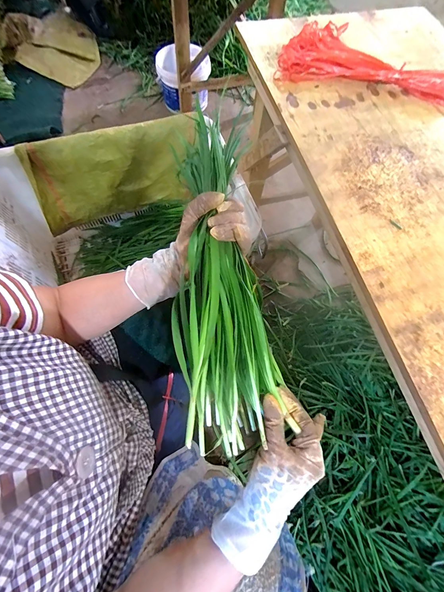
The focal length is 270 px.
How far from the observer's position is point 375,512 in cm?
68.2

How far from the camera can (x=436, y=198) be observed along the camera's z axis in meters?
0.404

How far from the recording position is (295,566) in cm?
35.3

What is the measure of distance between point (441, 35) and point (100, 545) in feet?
3.389

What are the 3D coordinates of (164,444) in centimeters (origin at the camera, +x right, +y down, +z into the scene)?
(-11.2, 29.3, 52.5)

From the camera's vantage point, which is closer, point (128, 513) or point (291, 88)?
point (128, 513)

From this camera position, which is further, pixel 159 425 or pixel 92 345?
pixel 159 425

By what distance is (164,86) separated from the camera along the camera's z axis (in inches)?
49.04

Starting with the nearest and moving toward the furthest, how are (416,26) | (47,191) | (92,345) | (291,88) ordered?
1. (92,345)
2. (291,88)
3. (416,26)
4. (47,191)

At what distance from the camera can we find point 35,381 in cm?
24.4

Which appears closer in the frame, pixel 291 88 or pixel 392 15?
pixel 291 88

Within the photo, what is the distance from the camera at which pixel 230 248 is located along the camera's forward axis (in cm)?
32.9

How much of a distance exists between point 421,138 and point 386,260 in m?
0.260

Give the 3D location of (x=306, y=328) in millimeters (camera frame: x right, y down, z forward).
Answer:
(292, 111, 925)

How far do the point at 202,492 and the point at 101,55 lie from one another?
187.6cm

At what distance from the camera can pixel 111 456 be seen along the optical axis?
0.282m

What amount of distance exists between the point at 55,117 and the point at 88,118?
0.148m

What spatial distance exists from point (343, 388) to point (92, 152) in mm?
1015

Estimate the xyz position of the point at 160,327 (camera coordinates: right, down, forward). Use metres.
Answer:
(-0.112, 0.057, 0.492)

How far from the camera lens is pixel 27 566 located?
0.191 meters

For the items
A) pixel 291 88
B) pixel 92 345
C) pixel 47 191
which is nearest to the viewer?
pixel 92 345

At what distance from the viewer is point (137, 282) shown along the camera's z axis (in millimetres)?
368

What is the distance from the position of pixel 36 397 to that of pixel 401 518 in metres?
0.854
